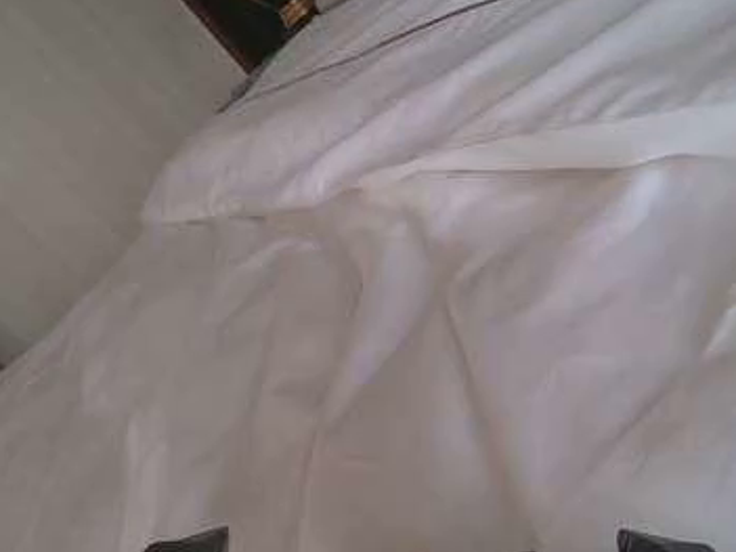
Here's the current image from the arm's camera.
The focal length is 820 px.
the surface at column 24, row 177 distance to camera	3.168 metres.
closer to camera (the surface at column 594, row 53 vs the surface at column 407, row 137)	The surface at column 594, row 53.
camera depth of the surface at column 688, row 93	0.351 metres.
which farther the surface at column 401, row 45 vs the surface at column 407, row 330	The surface at column 401, row 45.
